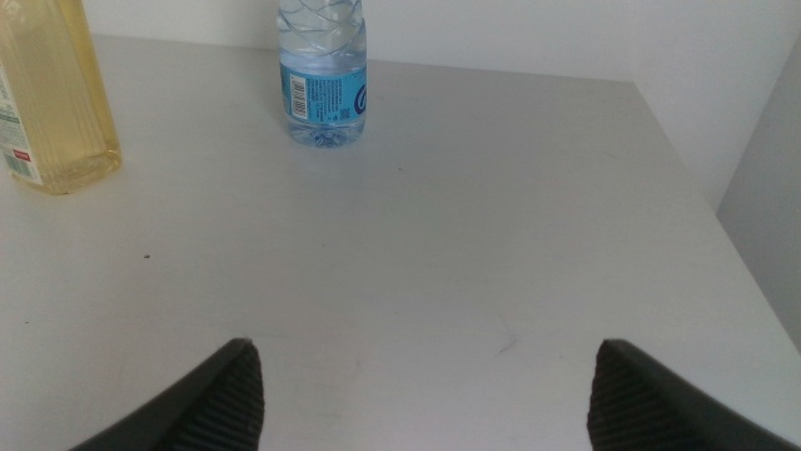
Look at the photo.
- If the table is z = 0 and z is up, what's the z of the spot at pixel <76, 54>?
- 0.086 meters
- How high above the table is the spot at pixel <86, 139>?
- 0.030 meters
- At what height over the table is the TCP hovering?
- 0.125 meters
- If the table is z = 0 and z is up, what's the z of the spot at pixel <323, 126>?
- 0.023 meters
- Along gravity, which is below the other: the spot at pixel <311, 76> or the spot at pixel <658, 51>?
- The spot at pixel <658, 51>
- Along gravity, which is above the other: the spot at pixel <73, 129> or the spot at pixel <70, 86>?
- The spot at pixel <70, 86>
